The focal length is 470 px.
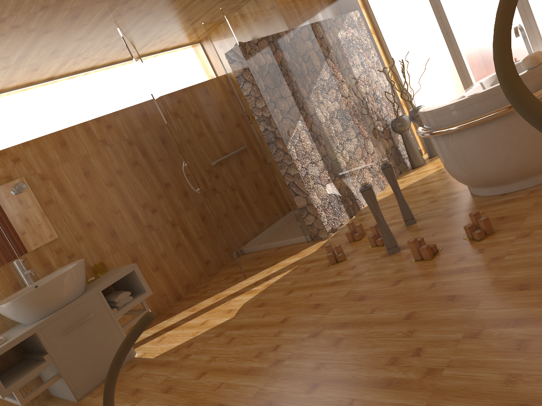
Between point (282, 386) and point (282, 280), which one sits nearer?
point (282, 386)

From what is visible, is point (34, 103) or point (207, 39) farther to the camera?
point (207, 39)

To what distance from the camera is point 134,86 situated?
4.53m

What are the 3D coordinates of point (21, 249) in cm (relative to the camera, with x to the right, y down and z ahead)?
(-183, 34, 343)

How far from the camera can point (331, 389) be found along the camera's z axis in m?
1.90

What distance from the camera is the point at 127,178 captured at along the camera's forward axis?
412 centimetres

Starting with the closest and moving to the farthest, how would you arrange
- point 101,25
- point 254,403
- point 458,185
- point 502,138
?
point 254,403 → point 502,138 → point 101,25 → point 458,185

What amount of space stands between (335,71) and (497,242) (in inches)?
98.3

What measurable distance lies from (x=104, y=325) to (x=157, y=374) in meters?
0.62

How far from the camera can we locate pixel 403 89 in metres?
4.79

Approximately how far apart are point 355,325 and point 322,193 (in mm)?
1746

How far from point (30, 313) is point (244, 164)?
2678 millimetres

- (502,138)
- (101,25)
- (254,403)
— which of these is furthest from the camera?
(101,25)

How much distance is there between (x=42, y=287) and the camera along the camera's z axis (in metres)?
3.00

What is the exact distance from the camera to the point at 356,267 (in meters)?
3.01

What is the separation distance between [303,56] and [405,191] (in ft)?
4.90

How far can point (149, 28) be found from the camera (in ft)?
12.8

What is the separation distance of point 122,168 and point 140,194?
270 millimetres

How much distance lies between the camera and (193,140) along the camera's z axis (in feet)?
15.4

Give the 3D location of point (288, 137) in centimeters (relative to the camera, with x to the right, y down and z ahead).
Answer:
(14, -53, 377)

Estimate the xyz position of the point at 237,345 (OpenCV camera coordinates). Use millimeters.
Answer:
(-194, 828, 2716)

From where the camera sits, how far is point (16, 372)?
9.89 feet

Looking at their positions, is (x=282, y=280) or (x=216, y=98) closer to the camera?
(x=282, y=280)
